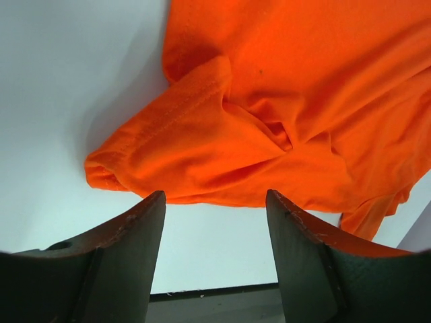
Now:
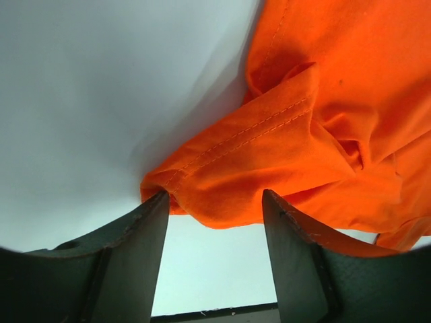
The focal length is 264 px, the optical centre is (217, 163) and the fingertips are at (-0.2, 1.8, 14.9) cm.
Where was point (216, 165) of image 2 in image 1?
[150, 145]
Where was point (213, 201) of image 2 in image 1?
[150, 178]
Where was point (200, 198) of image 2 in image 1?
[138, 176]
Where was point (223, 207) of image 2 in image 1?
[159, 183]
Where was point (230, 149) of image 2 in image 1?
[159, 129]
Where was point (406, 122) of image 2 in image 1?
[329, 105]
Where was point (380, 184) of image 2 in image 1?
[323, 164]
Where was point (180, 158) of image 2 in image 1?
[116, 140]
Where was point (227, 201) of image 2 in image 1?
[162, 177]
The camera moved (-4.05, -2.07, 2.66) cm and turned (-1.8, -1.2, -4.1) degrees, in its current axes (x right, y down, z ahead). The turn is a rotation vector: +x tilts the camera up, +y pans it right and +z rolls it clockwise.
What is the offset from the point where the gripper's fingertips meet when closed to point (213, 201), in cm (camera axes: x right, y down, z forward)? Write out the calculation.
Match in image 1: (150, 178)
Lens distortion: small
Without the rotation = (150, 178) rotated by (1.8, 1.2, 4.1) degrees = (155, 165)
Disparity in x = 155 - 213 = -58 px
Pixels from centre = 155 - 217 = -62 px
Depth = (focal length · move right - pixels from centre · move ahead) / disparity = (264 · (-4.05) - (-62) · 2.66) / (-58) = (-1069.2 - (-164.92)) / (-58) = -904.28 / (-58) = 15.6 cm
Right of the camera = (x - centre x) · depth / focal length = (213 - 217) · 15.6 / 264 = -0.2 cm
Down from the camera = (y - centre y) · depth / focal length = (201 - 163) · 15.6 / 264 = 2.2 cm
From the fingertips = (right, down, depth) - fingertips = (-0.2, 2.2, 15.6) - (-0.2, 1.8, 14.9) = (0.0, 0.4, 0.7) cm
Between the fingers? yes
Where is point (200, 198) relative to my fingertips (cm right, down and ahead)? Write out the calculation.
Match in image 1: (138, 176)
Lens distortion: small
Without the rotation = (138, 176) rotated by (1.8, 1.2, 4.1) degrees = (144, 162)
Disparity in x = 144 - 200 = -56 px
Pixels from centre = 144 - 217 = -73 px
Depth = (focal length · move right - pixels from centre · move ahead) / disparity = (264 · (-4.05) - (-73) · 2.66) / (-56) = (-1069.2 - (-194.18)) / (-56) = -875.02 / (-56) = 15.6 cm
Right of the camera = (x - centre x) · depth / focal length = (200 - 217) · 15.6 / 264 = -1.0 cm
Down from the camera = (y - centre y) · depth / focal length = (198 - 163) · 15.6 / 264 = 2.1 cm
From the fingertips = (right, down, depth) - fingertips = (-1.0, 2.1, 15.6) - (-0.2, 1.8, 14.9) = (-0.8, 0.3, 0.7) cm
Between the fingers? yes
